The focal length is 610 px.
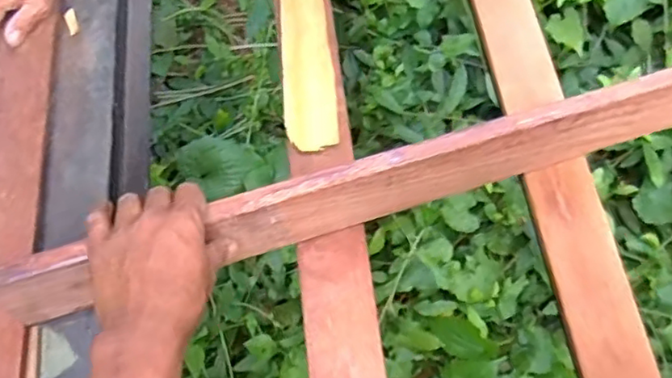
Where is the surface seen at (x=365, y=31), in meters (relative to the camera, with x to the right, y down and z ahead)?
(0.054, -0.285, 1.107)

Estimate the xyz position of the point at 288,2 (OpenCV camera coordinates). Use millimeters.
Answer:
(-54, -212, 698)

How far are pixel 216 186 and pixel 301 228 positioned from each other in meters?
0.441

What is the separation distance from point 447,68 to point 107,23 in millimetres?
600

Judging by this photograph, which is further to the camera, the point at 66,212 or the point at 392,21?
the point at 392,21

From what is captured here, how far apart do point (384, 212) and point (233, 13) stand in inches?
30.76

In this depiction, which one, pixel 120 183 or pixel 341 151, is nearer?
pixel 341 151

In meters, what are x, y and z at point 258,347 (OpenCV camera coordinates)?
(-0.121, 0.250, 0.955)

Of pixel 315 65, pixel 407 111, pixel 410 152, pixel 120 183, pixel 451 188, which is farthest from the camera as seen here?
pixel 407 111

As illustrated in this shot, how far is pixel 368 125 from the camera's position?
1.039 meters

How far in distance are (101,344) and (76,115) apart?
0.343 meters

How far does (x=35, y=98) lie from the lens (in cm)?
63.4

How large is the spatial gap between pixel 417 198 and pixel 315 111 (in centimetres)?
14.8

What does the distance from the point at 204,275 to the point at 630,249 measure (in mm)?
756

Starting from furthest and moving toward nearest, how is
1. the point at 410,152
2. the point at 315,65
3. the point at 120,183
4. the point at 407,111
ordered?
the point at 407,111 → the point at 120,183 → the point at 315,65 → the point at 410,152

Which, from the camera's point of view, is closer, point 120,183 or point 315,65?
point 315,65

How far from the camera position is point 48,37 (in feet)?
2.235

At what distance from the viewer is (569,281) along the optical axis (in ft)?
1.805

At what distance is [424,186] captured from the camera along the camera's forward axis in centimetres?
54.4

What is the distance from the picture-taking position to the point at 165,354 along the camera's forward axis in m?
0.375

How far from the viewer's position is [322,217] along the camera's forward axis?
1.783 feet

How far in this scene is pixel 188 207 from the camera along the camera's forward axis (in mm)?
454

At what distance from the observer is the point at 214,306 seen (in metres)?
0.985
